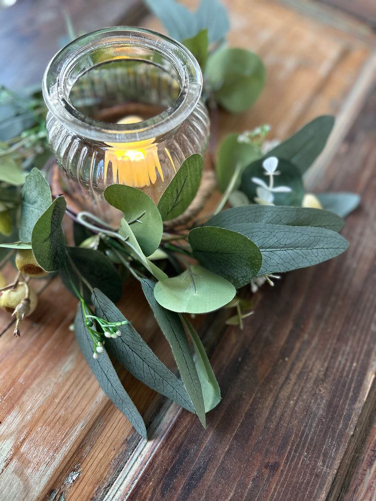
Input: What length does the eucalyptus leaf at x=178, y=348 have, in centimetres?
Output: approximately 7.8 cm
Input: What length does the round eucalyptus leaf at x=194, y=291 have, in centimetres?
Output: approximately 4.1 cm
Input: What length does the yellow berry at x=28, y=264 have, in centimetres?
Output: approximately 1.9 cm
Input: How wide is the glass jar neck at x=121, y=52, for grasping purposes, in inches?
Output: approximately 3.3 in
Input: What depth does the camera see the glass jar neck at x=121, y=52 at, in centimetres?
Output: approximately 35.2 cm
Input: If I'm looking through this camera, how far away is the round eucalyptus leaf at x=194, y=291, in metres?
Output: approximately 0.322 m
